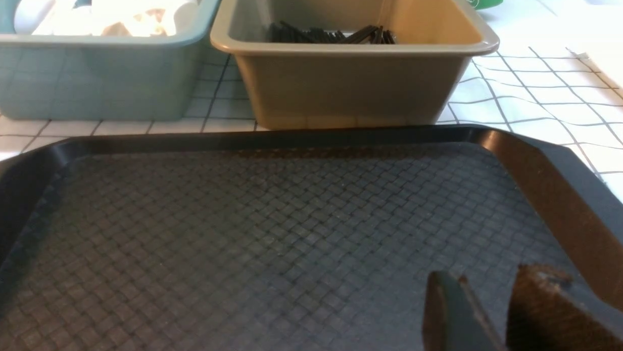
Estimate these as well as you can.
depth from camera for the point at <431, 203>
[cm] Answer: 35.0 centimetres
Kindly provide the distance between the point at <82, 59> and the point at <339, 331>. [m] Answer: 0.292 metres
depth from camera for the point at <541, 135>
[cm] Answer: 42.8 centimetres
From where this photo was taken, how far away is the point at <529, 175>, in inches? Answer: 14.2 inches
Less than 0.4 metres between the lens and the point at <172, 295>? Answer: yes
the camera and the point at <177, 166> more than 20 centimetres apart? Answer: yes
